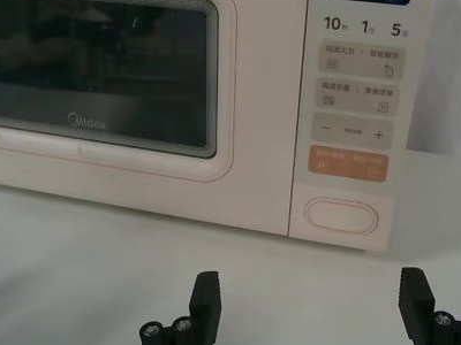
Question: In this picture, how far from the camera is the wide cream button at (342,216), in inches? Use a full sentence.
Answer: Seen from the camera, the wide cream button at (342,216) lies at a depth of 14.1 inches.

